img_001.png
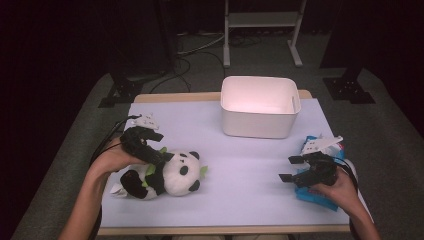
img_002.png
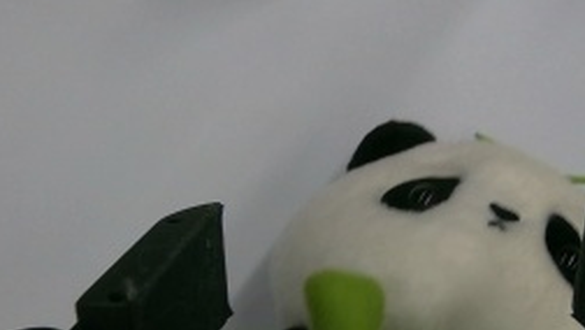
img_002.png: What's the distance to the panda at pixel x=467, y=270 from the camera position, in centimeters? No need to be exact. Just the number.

14

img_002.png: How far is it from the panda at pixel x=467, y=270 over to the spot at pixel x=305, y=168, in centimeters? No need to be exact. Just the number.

15

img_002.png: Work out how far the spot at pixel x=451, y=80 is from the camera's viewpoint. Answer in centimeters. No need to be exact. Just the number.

29

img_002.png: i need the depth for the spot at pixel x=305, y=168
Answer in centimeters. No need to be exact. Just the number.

28

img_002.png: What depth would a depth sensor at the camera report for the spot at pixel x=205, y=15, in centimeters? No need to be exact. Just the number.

33

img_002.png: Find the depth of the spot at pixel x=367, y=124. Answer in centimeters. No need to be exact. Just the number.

29

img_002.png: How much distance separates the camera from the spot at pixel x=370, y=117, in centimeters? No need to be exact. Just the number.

29

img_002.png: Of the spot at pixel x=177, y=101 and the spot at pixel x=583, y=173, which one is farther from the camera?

spot at pixel x=177, y=101

